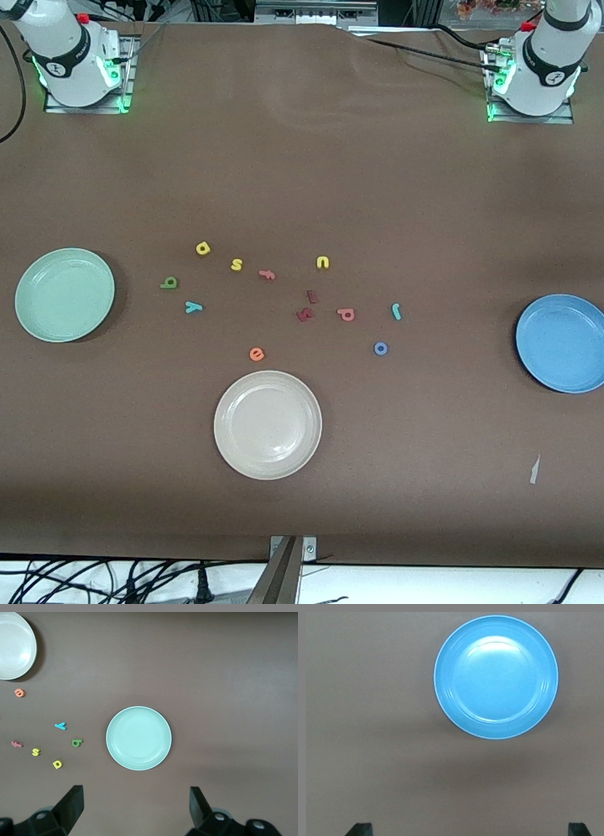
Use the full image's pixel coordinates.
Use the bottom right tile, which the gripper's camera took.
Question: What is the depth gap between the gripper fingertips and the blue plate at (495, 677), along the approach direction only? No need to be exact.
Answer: 0.39 meters

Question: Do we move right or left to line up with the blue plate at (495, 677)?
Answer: right

